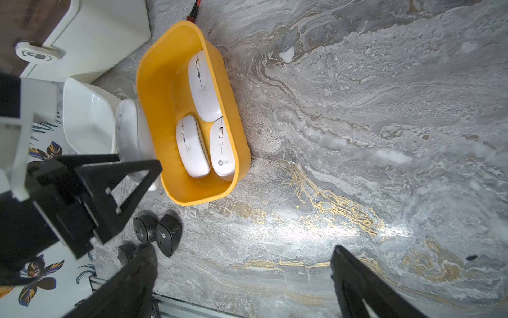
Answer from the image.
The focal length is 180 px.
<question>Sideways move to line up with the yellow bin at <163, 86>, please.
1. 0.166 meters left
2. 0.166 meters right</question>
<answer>1.</answer>
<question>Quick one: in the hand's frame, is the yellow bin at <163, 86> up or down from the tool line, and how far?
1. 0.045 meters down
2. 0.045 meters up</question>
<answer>2.</answer>
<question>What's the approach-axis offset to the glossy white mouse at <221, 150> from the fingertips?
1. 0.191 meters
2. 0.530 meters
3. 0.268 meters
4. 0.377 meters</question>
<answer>1.</answer>
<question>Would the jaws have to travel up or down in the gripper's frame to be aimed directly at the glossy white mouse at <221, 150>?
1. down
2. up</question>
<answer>1.</answer>
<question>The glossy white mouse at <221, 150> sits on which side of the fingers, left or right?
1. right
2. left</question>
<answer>2.</answer>
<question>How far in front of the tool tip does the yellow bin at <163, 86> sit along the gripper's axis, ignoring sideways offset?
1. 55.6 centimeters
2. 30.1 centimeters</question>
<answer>2.</answer>
